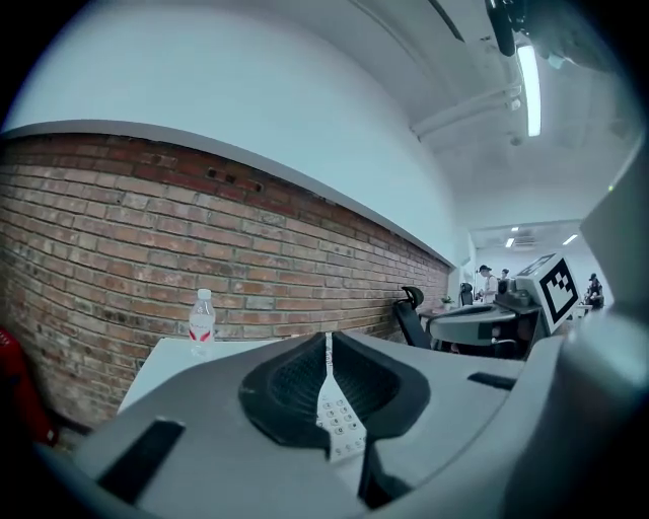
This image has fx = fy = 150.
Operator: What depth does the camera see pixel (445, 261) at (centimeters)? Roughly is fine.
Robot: 184
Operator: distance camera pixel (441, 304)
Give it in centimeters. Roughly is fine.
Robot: 183
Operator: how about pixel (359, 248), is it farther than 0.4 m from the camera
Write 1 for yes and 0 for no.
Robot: 1
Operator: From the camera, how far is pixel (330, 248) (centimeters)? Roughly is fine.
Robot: 78
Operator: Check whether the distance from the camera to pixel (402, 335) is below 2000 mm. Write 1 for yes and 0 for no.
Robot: 1
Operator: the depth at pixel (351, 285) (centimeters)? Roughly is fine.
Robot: 86
